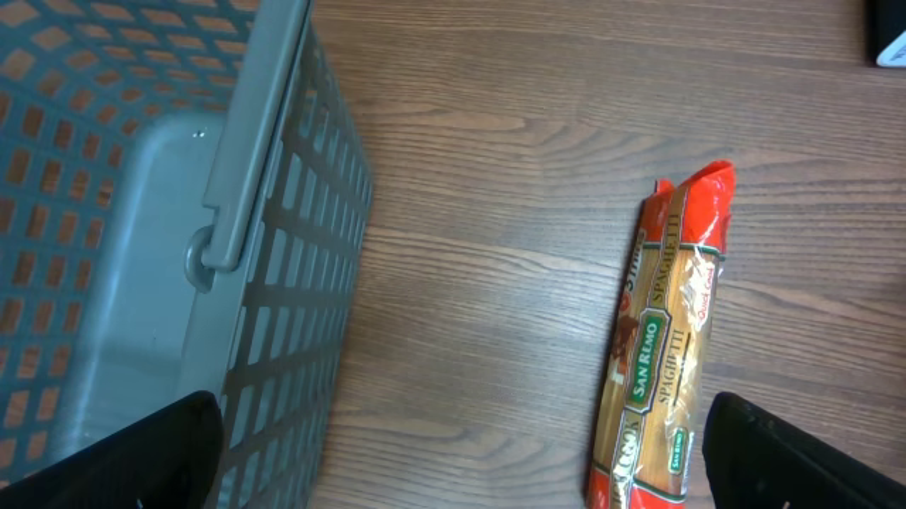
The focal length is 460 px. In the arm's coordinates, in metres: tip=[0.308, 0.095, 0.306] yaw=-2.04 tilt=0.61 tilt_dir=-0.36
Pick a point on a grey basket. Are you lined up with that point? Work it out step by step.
Grey basket: pixel (187, 181)
Where the gripper would land, going straight down: (480, 348)
Offset right in the image ≈ -0.284 m
Offset up in the image ≈ 0.155 m
Image right, in the arm's axes = (cos(yaw), sin(yaw)) = (cos(-2.04), sin(-2.04)) = (-0.452, -0.892)
Image up, in the arm's axes = (-sin(yaw), cos(yaw)) = (0.892, -0.452)
Move = offset right × image right + offset up × image up = -0.284 × (-0.452, -0.892) + 0.155 × (0.892, -0.452) = (0.267, 0.183) m
New position = tip + move = (0.308, 0.095) + (0.267, 0.183) = (0.575, 0.278) m
Length of the move = √(0.267² + 0.183²) = 0.324 m
Lined up (within 0.02 m)? 0.324 ≥ 0.02, so no
